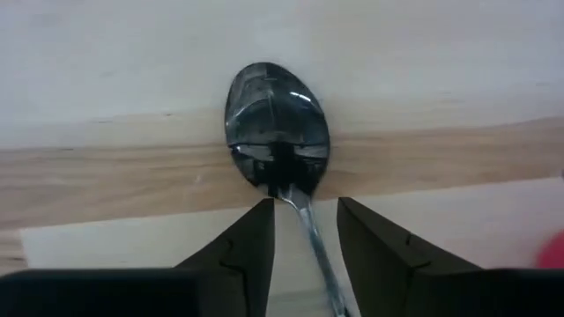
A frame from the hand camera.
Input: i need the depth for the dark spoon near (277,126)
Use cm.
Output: 11.1 cm
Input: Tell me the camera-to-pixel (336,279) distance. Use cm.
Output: 13.4 cm
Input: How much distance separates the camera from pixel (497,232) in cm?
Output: 13.4 cm
